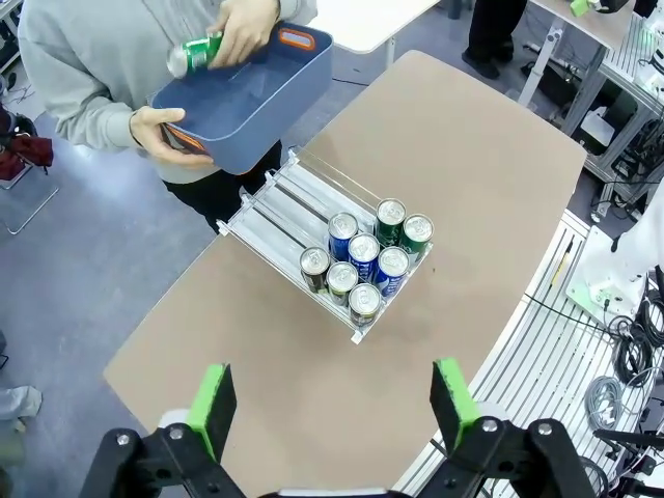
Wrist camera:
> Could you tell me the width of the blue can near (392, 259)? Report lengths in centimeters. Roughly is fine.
4 cm.
